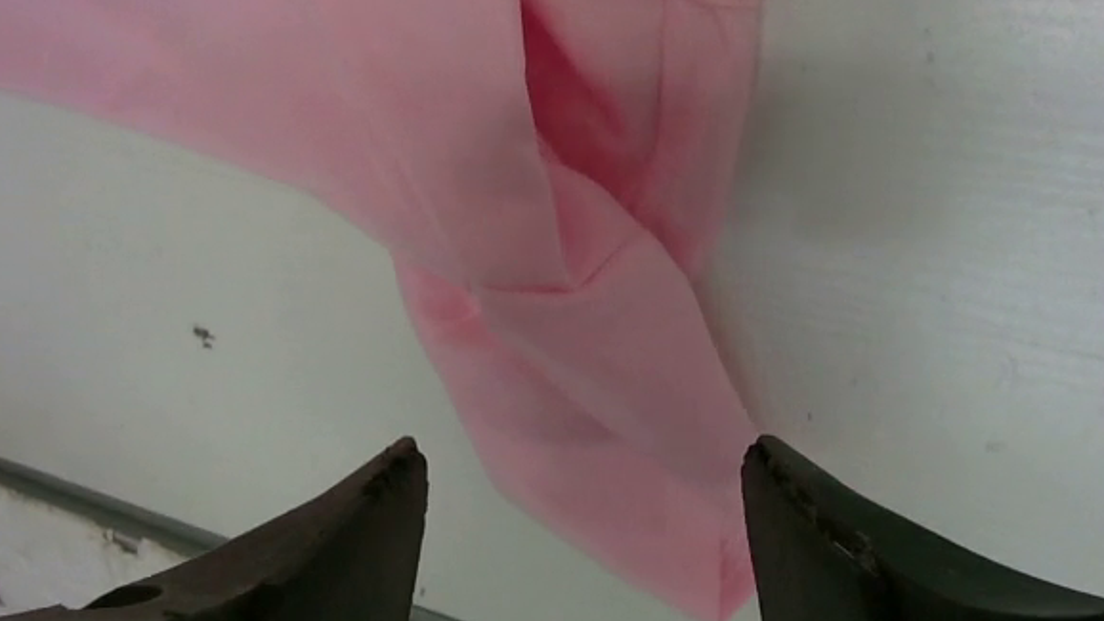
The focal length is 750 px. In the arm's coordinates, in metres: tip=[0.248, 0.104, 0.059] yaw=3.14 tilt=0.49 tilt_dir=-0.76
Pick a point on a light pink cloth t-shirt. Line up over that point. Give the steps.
Light pink cloth t-shirt: at (543, 171)
Spot straight below the gripper: (655, 332)
Error right in the image ≈ -0.028 m
Error up in the image ≈ 0.040 m
Image right, in the arm's axes = (cos(yaw), sin(yaw)) = (cos(3.14), sin(3.14)) = (-1.000, 0.002)
Image up, in the arm's axes = (-sin(yaw), cos(yaw)) = (-0.002, -1.000)
Move = error right * image right + error up * image up = -0.028 * (-1.000, 0.002) + 0.040 * (-0.002, -1.000) = (0.028, -0.040) m
Target = tip + move = (0.248, 0.104) + (0.028, -0.040) = (0.276, 0.064) m
Distance to move = sqrt(0.028^2 + (-0.040)^2) = 0.049 m
Lined up before the move (within 0.02 m)? 0.049 >= 0.02, so no
